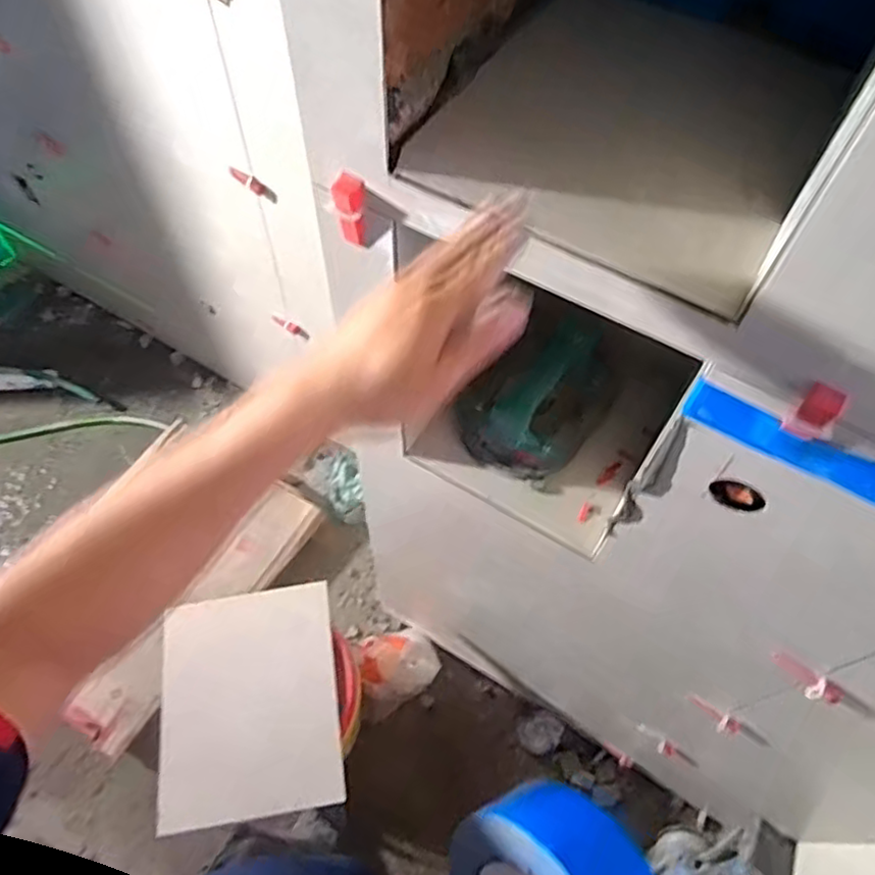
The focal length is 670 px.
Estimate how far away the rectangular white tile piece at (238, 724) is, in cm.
116.5
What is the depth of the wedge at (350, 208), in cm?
53.9
